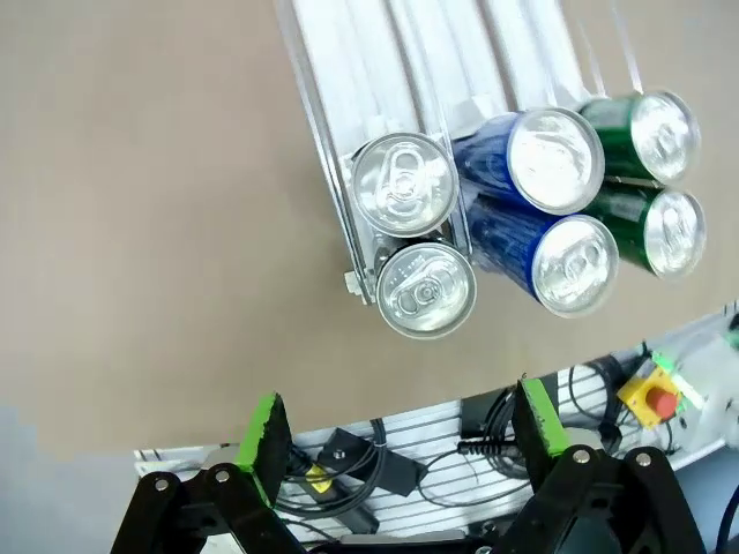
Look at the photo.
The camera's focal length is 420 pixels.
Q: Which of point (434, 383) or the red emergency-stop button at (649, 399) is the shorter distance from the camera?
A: point (434, 383)
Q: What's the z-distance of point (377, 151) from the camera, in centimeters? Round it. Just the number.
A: 19
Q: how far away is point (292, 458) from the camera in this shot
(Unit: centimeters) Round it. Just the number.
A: 56
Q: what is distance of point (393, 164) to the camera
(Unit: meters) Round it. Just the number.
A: 0.20
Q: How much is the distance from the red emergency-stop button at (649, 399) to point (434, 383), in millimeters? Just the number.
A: 353
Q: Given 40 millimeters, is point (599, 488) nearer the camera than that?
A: No.
